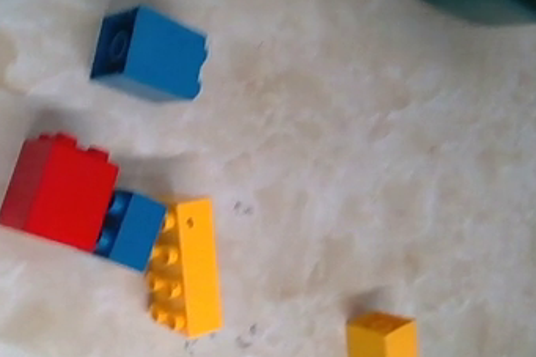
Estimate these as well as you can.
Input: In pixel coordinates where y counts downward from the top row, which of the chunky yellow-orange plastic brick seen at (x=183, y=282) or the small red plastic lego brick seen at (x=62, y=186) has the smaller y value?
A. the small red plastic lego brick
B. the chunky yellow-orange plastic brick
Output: A
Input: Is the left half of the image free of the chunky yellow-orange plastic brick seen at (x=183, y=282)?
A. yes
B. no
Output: B
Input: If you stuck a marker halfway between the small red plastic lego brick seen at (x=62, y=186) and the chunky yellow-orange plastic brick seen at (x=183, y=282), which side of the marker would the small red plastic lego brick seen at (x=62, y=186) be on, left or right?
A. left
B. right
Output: A
